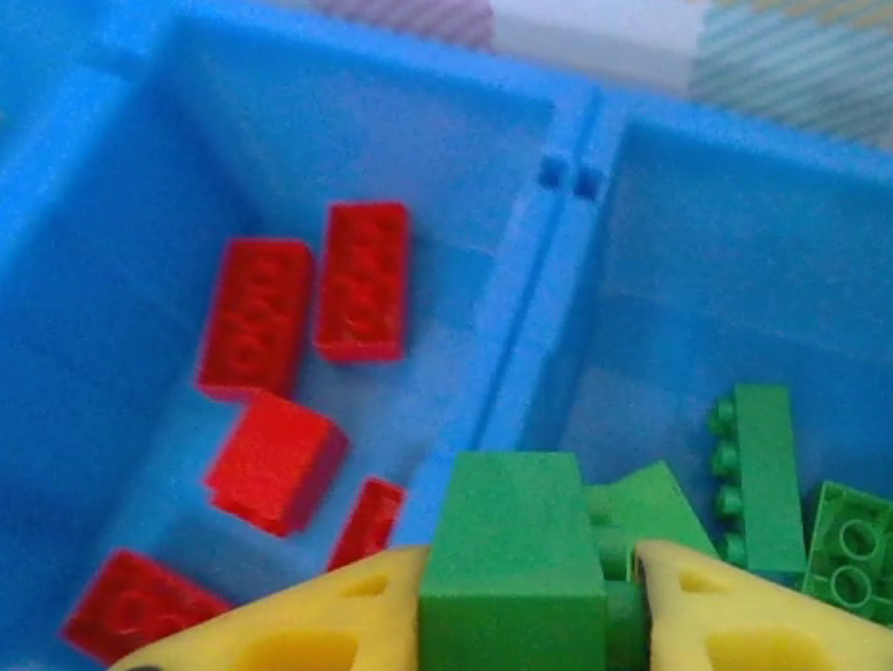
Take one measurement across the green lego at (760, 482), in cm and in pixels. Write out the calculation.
Real span ≈ 2.5 cm
Edge pixels: (721, 486), (795, 479)
Span in the image = √((795 − 721)² + (486 − 479)²) = 74 px
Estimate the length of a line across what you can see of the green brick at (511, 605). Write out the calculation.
Real span ≈ 1.8 cm
Edge pixels: (420, 605), (606, 605)
Span in the image = 606 − 420 = 186 px
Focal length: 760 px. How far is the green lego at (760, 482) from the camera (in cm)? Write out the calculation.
Depth = focal length × real span ÷ span in the image = 760 × 2.5 ÷ 74 = 25.7 cm
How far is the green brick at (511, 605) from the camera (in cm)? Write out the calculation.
Depth = focal length × real span ÷ span in the image = 760 × 1.8 ÷ 186 = 7.4 cm
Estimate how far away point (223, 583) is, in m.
0.274
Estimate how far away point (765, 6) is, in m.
0.283
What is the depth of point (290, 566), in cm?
27.6
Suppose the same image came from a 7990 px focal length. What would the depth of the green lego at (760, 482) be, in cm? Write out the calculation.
Depth = focal length × real span ÷ span in the image = 7990 × 2.5 ÷ 74 = 269.9 cm
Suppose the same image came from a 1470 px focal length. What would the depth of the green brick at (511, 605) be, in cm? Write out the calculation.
Depth = focal length × real span ÷ span in the image = 1470 × 1.8 ÷ 186 = 14.2 cm
